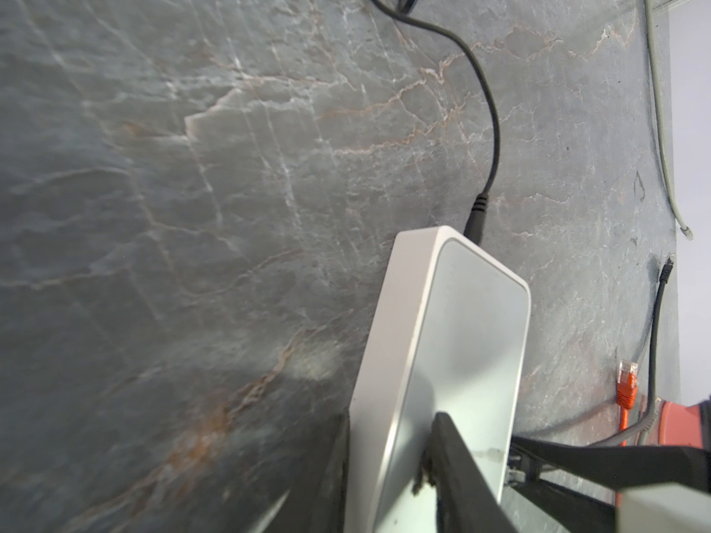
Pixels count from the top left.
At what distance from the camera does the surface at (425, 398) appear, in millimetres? 91
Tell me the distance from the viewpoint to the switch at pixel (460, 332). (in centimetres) 10.2
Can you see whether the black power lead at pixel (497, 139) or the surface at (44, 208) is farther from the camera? black power lead at pixel (497, 139)
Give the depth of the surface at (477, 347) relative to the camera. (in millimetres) 108
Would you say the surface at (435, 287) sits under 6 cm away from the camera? no
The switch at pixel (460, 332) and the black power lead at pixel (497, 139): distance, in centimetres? 10.7
